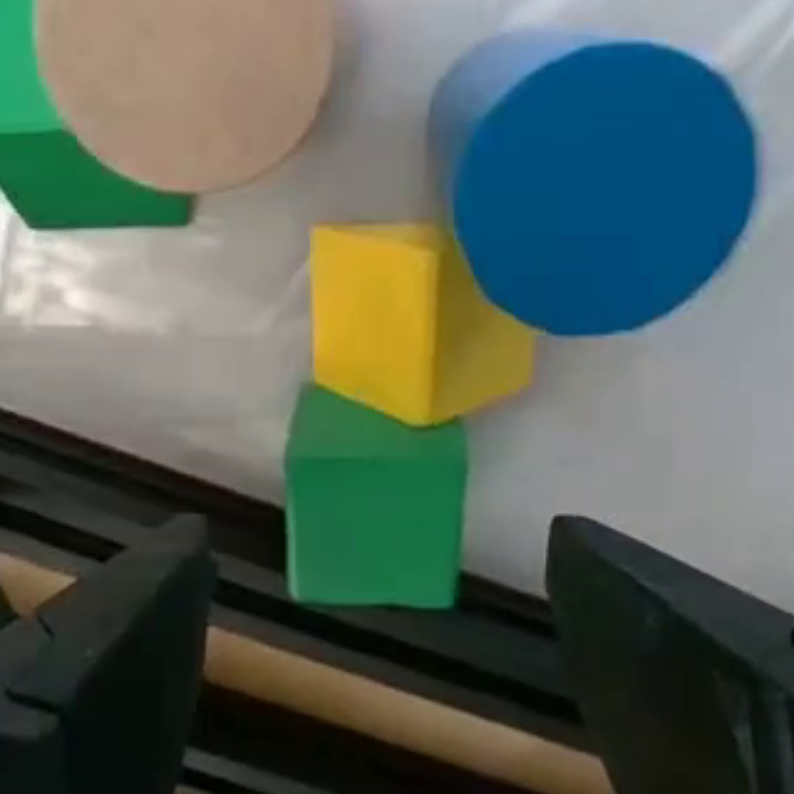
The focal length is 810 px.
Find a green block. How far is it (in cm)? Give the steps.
Position in the image: (378, 470)
Edge pixels: (372, 603), (377, 412)
Apparent span = √((377 - 372)² + (603 - 412)²) = 191 px
Physical span ≈ 3.2 cm
Distance = focal length · physical span / apparent span = 810 · 3.2 / 191 = 13.6 cm
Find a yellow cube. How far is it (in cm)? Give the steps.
Position in the image: (420, 351)
Edge pixels: (420, 226), (426, 424)
Apparent span = √((426 - 420)² + (424 - 226)²) = 198 px
Physical span ≈ 3.2 cm
Distance = focal length · physical span / apparent span = 810 · 3.2 / 198 = 13.1 cm
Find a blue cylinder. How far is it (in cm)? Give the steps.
Position in the image: (591, 135)
Edge pixels: (594, 38), (594, 333)
Apparent span = 333 - 38 = 295 px
Physical span ≈ 2.9 cm
Distance = focal length · physical span / apparent span = 810 · 2.9 / 295 = 8.0 cm
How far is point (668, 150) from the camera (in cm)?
7.8
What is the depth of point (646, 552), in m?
0.089
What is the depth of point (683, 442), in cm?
15.7
